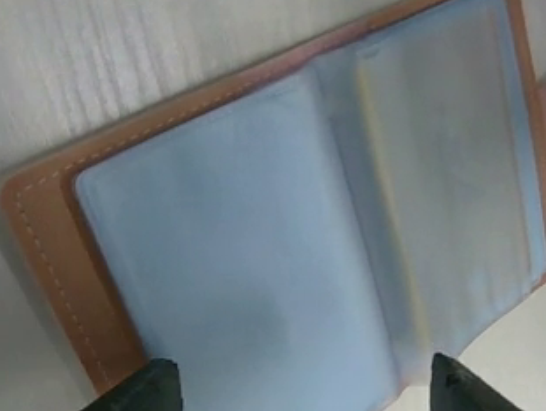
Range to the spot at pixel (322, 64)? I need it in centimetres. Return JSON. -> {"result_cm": 17.3}
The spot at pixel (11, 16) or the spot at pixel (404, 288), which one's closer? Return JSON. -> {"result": "spot at pixel (11, 16)"}
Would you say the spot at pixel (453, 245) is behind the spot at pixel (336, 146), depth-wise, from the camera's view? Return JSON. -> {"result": true}
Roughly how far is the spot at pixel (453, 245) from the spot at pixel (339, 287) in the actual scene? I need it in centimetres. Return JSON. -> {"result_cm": 4.4}
